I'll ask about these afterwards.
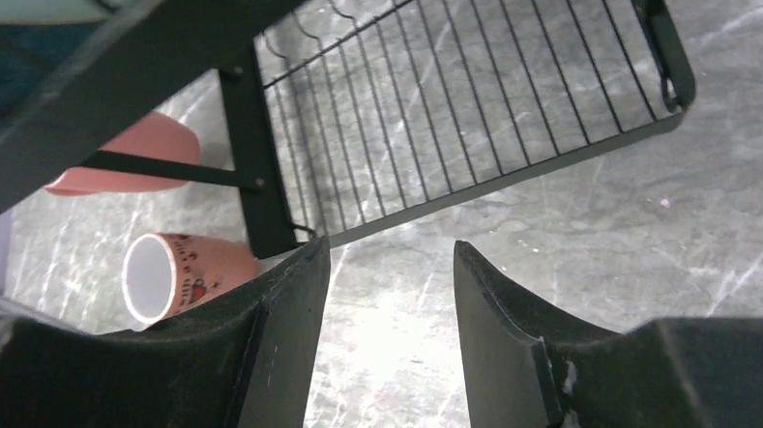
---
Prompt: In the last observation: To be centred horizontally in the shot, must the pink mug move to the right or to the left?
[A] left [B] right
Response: B

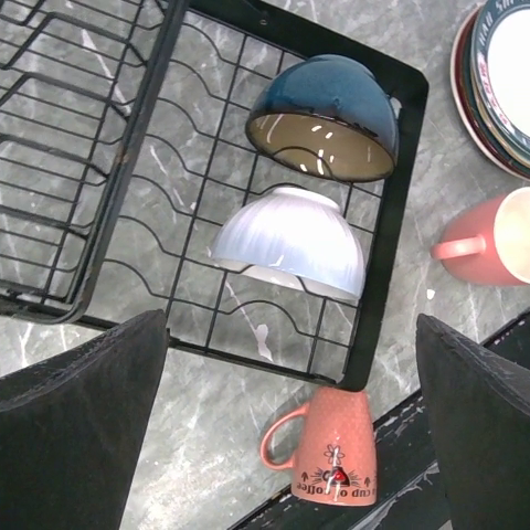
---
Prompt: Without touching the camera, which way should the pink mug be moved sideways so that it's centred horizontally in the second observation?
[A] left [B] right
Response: A

